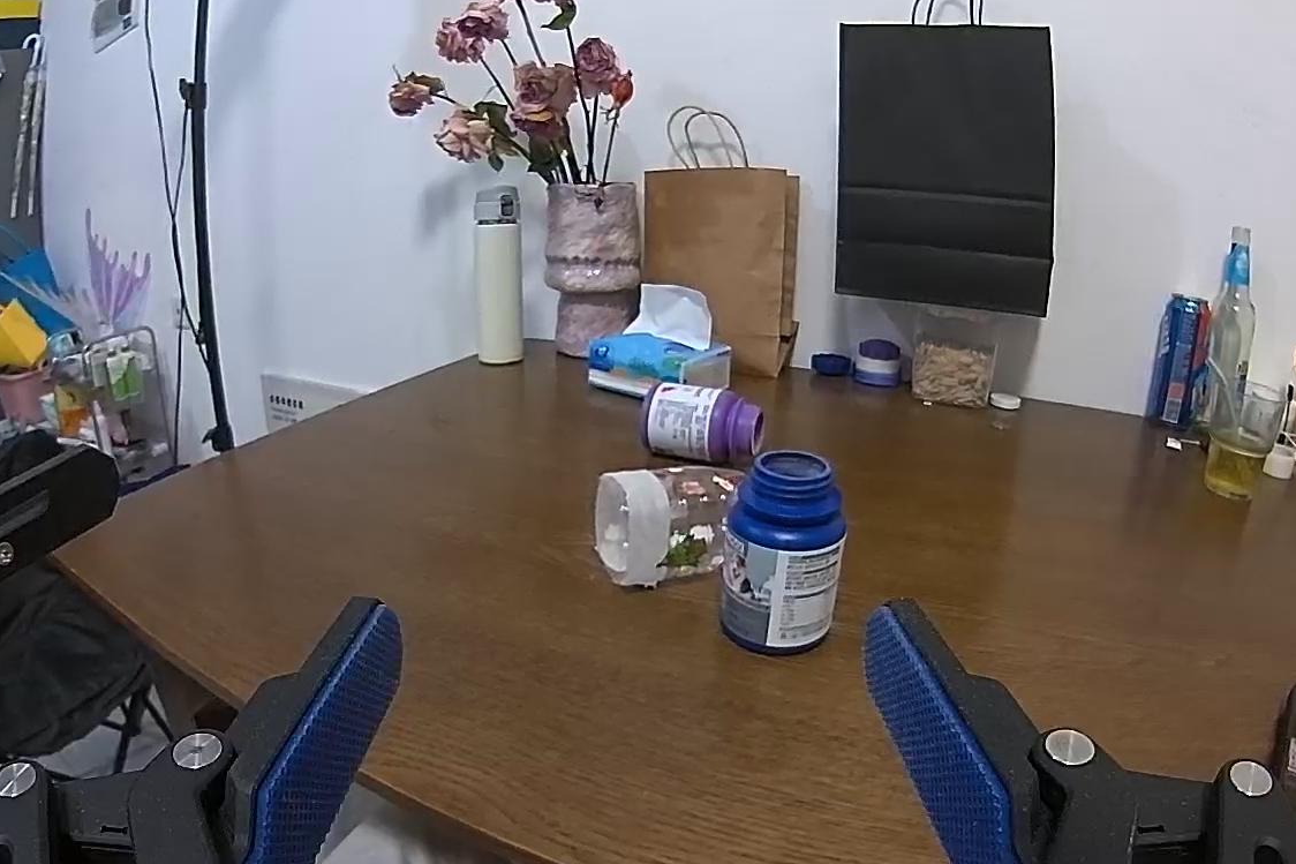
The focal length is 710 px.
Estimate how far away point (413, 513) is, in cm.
51.3
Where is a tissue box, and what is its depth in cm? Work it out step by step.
Position in the image: (622, 363)
Edge pixels: (588, 366), (730, 366)
Size in pixels = 730 - 588 = 142 px
Physical size: about 16.2 cm
Distance from the camera = focal length * physical size / size in pixels = 710 * 16.2 / 142 = 81.0 cm
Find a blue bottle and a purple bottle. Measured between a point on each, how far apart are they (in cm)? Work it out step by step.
Blue bottle: at (782, 541), depth: about 33.9 cm
Purple bottle: at (686, 421), depth: about 59.5 cm
Offset in the image plane: about 6.2 cm
Depth offset = 59.5 - 33.9 = 25.6 cm
Straight-line distance = sqrt(offset in the image plane^2 + depth offset^2) = sqrt(6.2^2 + 25.6^2) = 26.3 cm
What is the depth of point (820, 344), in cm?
94.4
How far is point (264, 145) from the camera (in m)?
1.294
